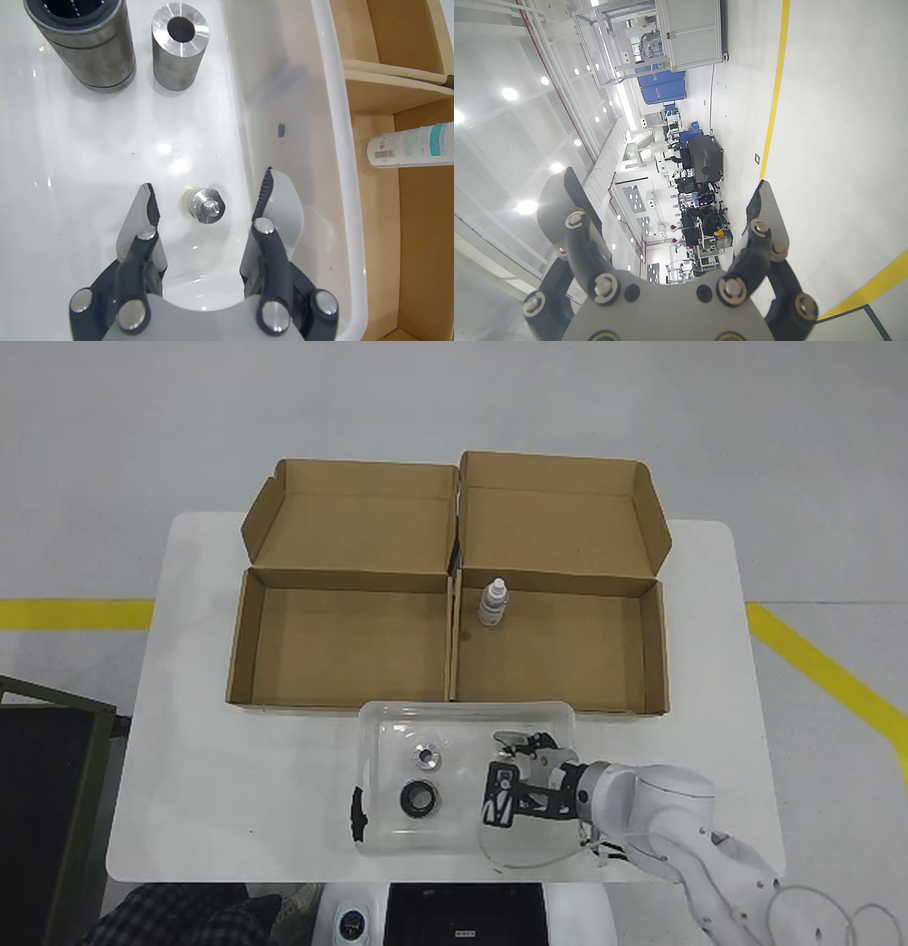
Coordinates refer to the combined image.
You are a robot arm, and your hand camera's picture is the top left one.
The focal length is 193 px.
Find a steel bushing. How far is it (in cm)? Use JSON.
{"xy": [179, 39], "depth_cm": 13.4}
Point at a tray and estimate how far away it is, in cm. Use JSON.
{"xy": [332, 79], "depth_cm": 9.6}
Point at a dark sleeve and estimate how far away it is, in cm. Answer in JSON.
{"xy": [78, 32], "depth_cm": 9.2}
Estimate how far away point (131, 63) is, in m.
0.147
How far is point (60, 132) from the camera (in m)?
0.153
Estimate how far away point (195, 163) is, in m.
0.180
